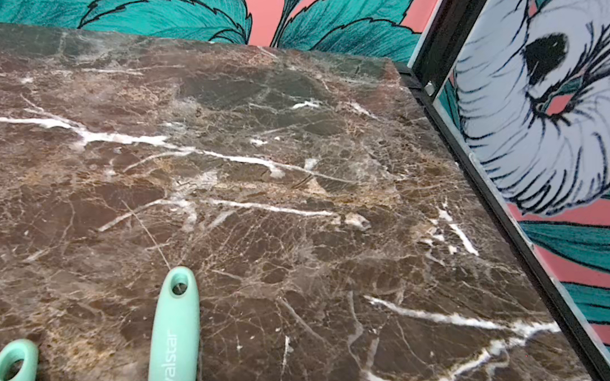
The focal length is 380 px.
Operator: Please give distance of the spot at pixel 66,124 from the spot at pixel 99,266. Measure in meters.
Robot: approximately 0.121 meters
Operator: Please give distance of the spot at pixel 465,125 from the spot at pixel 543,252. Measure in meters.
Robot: approximately 0.158 meters
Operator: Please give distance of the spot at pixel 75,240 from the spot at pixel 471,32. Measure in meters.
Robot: approximately 0.441 meters
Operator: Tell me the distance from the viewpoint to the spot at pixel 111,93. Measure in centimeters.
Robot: approximately 29.0 centimeters
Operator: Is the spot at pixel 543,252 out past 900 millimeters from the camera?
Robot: no
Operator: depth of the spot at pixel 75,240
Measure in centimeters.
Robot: approximately 19.2 centimeters
